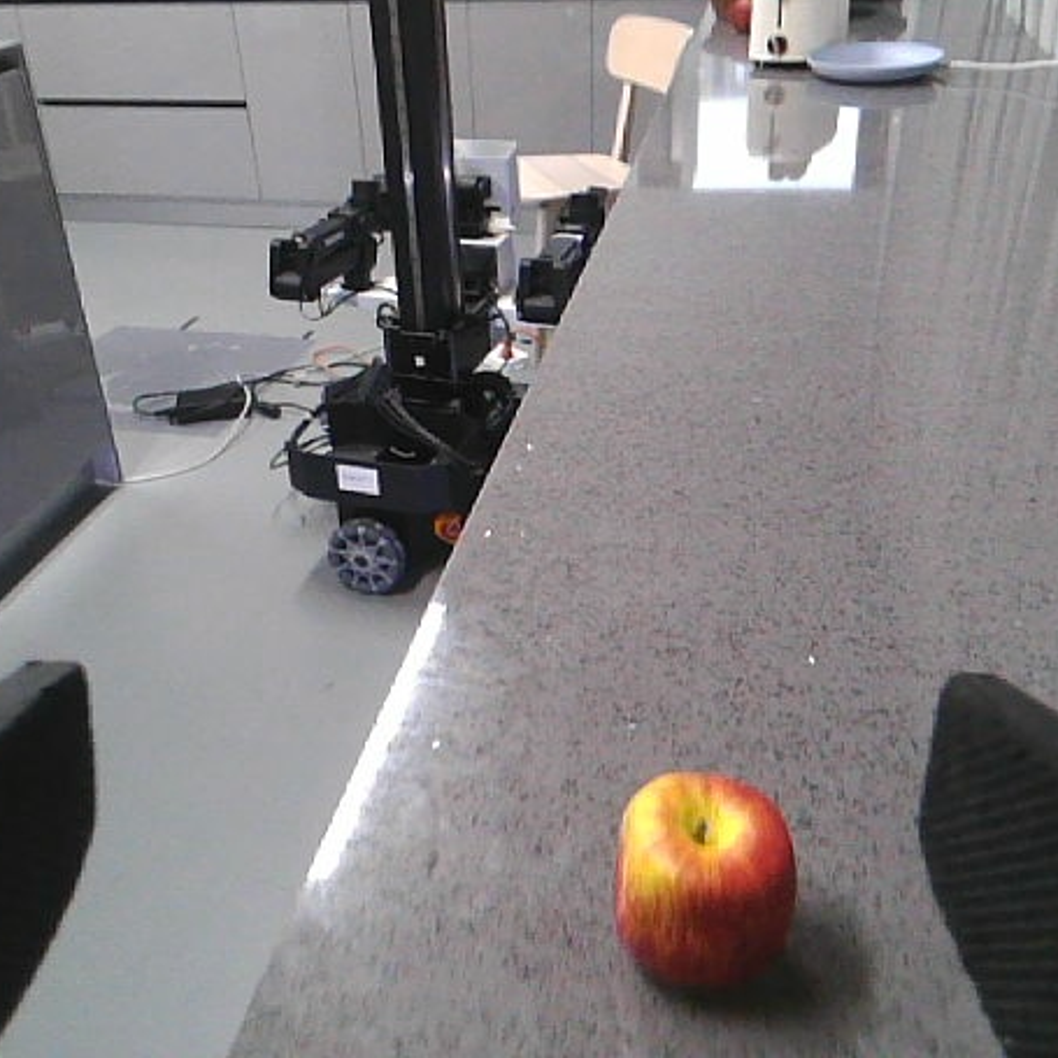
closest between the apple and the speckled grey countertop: The apple
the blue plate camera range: 2.0 m
